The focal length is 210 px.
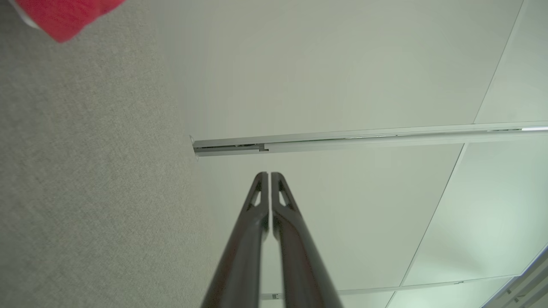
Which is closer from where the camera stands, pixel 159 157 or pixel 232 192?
pixel 159 157

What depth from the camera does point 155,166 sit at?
0.273 metres

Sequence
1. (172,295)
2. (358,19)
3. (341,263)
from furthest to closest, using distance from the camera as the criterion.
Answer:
1. (341,263)
2. (358,19)
3. (172,295)

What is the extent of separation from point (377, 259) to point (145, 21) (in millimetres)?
1279

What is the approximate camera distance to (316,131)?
743 mm

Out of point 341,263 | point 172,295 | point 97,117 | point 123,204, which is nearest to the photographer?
point 97,117

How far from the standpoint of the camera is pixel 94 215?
16.8 cm

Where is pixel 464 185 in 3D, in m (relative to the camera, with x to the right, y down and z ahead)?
(0.771, 0.090, 0.826)

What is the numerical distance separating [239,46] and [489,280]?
1.840 m

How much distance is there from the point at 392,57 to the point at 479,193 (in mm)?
713

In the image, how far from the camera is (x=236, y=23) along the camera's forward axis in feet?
1.839

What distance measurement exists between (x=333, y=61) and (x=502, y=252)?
1.391 m

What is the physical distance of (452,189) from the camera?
2.741ft

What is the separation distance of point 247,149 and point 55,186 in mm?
629

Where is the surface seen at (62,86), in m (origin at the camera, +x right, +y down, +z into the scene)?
(-0.160, -0.058, 0.150)

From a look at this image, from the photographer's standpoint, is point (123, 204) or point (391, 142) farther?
point (391, 142)

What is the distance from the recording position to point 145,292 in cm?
22.0

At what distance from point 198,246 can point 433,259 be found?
1.219 m

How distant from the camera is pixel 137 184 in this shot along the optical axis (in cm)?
22.9

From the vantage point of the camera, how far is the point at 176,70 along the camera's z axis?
608mm

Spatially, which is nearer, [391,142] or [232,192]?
[391,142]

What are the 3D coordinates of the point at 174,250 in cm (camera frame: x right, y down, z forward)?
(-14.3, 12.5, 29.6)

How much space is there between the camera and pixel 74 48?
163mm
